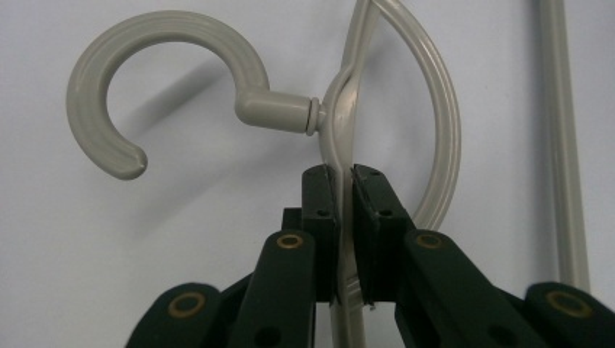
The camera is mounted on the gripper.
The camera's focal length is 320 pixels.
Can you estimate how far the hook at (89, 86) is from point (322, 166)? [m] Number only.

0.075

Camera distance of point (322, 166)? [m] Number only.

0.098

depth of the hook at (89, 86)
[m] Number only.

0.094

Estimate the camera's range to point (171, 247). [m] Number only.

0.125

